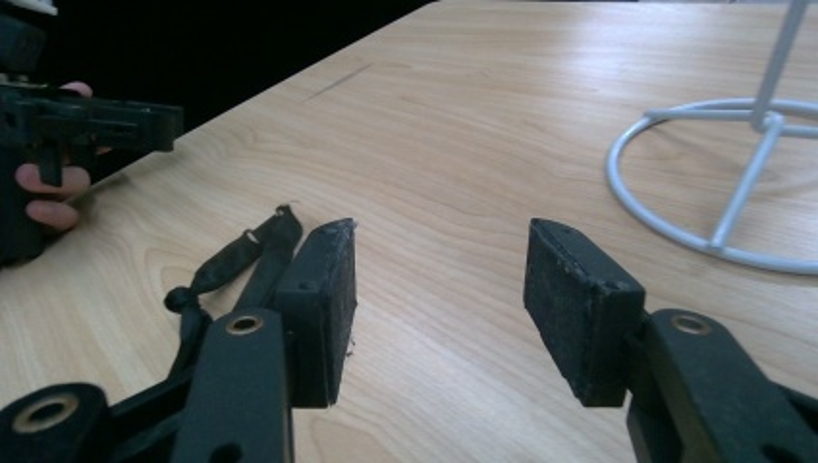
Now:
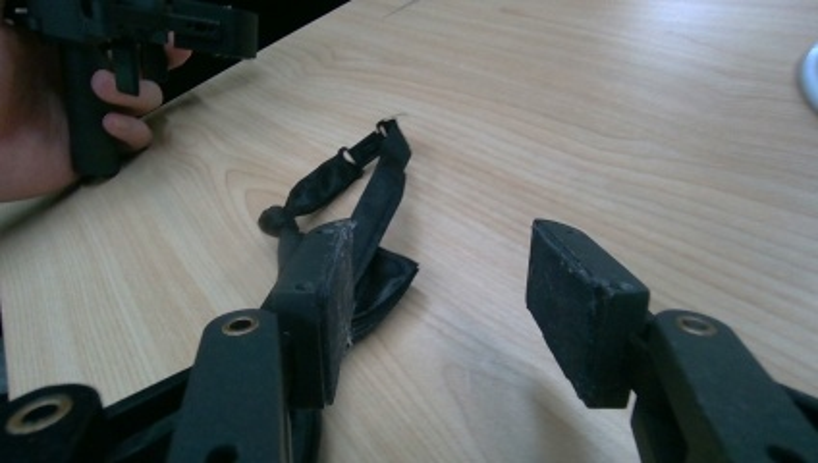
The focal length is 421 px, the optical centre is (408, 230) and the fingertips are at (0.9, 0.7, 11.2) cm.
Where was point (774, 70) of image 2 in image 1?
[592, 156]
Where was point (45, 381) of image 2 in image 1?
out of view
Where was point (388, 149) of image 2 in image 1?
[280, 232]
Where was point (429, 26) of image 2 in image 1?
[339, 110]
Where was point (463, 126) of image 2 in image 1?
[355, 205]
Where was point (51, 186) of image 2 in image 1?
out of view
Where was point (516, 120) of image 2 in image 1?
[398, 200]
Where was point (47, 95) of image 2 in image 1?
out of view
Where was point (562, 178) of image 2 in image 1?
[426, 251]
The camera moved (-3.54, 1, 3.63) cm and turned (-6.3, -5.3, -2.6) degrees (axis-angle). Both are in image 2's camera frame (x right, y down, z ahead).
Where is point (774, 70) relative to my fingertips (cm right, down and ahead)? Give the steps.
Match in image 1: (592, 156)
Lens distortion: small
Without the rotation = (592, 156) rotated by (6.3, 5.3, 2.6) degrees = (651, 112)
Shift in x = 651 - 774 = -123 px
Pixels from centre = 651 - 408 = 243 px
Depth = (focal length * move right - pixels from centre * move ahead) / shift = (421 * (-3.54) - 243 * 3.63) / (-123) = (-1490.34 - 882.09) / (-123) = -2372.43 / (-123) = 19.3 cm
Right of the camera: about 17.0 cm
Down from the camera: about -7.4 cm
Offset = (right, down, depth) - fingertips = (17.0, -7.4, 19.3) - (0.9, 0.7, 11.2) = (16.1, -8.1, 8.1) cm
Between the fingers? no
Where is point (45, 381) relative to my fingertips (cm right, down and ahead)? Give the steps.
Match in image 1: out of view, so can't triangulate
Depth: about 16.7 cm
Right of the camera = (x - centre x) * depth / focal length = (45 - 408) * 16.7 / 421 = -14.4 cm
Down from the camera = (y - centre y) * depth / focal length = (381 - 230) * 16.7 / 421 = 6.0 cm
Offset = (right, down, depth) - fingertips = (-14.4, 6.0, 16.7) - (0.9, 0.7, 11.2) = (-15.3, 5.3, 5.5) cm
Between the fingers? no
